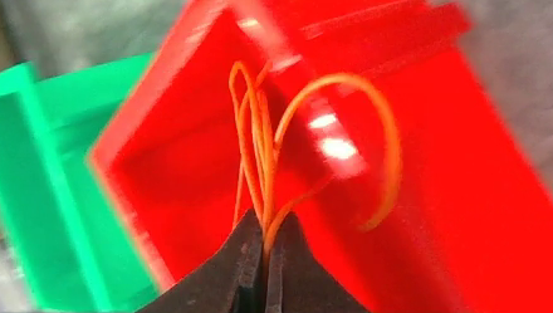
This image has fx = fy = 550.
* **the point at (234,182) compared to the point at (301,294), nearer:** The point at (301,294).
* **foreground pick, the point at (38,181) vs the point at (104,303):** The point at (104,303).
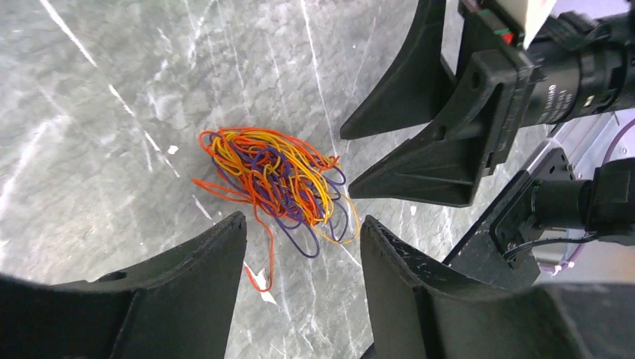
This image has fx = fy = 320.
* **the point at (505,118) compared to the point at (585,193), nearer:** The point at (505,118).
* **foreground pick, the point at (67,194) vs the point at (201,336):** The point at (201,336).
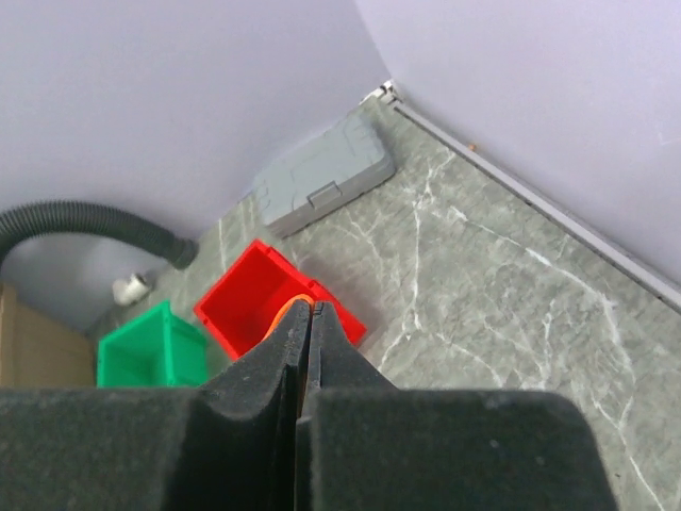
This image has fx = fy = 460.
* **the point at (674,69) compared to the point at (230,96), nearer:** The point at (674,69).
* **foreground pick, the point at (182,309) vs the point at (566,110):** The point at (566,110).
